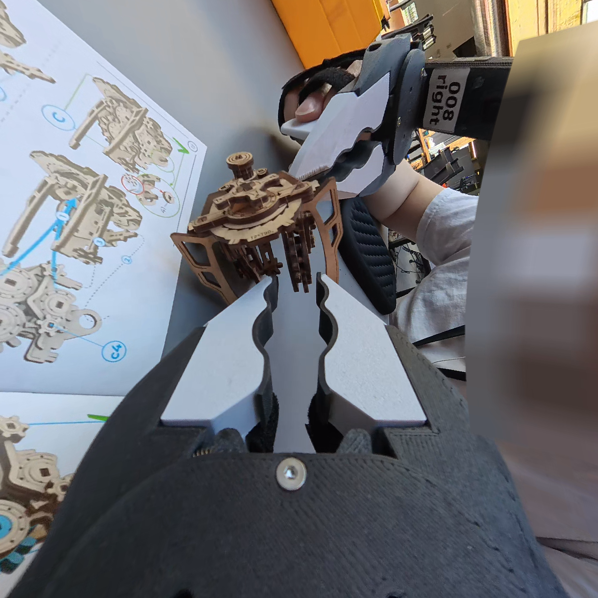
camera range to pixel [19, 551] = 68 millimeters
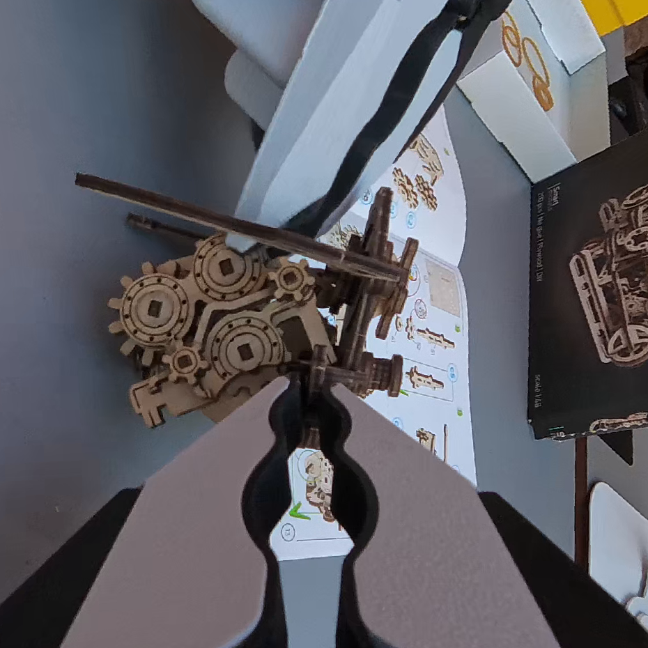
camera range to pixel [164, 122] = 212 millimeters
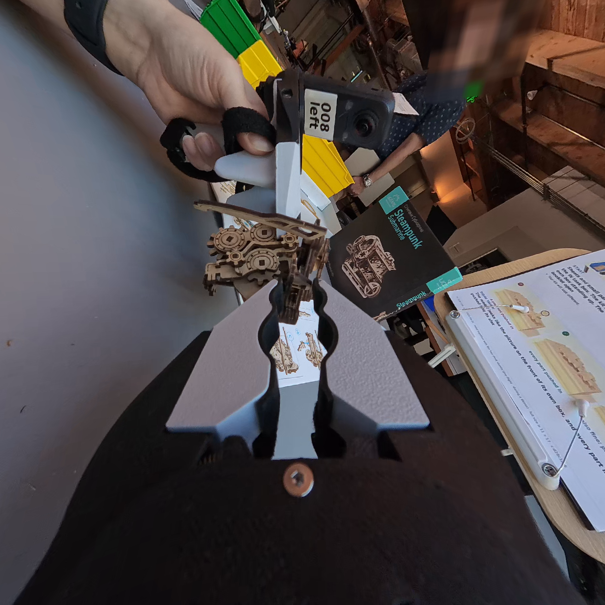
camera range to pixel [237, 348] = 87 millimeters
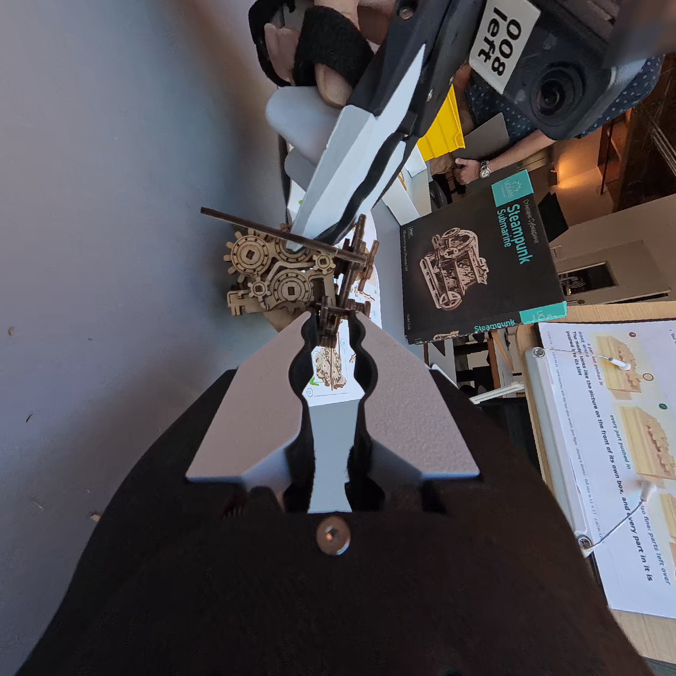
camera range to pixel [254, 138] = 208 millimeters
